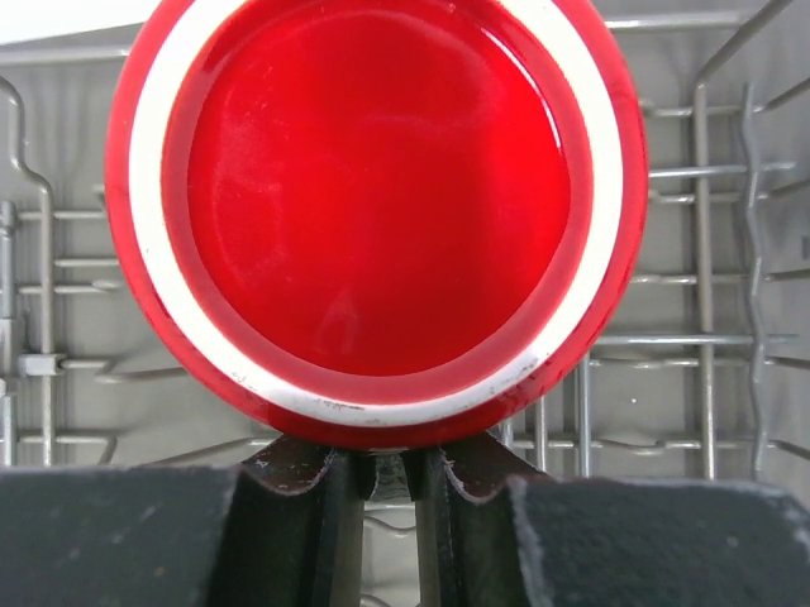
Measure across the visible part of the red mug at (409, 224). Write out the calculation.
Actual size: about 8.2 cm
Endpoints: (112, 224), (642, 224)
Size in pixels = 642 - 112 = 530 px
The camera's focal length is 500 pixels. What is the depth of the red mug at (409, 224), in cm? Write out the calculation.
Depth = focal length * actual size / size in pixels = 500 * 8.2 / 530 = 7.7 cm
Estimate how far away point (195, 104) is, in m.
0.076
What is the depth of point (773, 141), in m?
0.175
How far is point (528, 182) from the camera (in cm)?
8.1
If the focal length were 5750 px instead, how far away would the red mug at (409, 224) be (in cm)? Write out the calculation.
Depth = focal length * actual size / size in pixels = 5750 * 8.2 / 530 = 89.0 cm
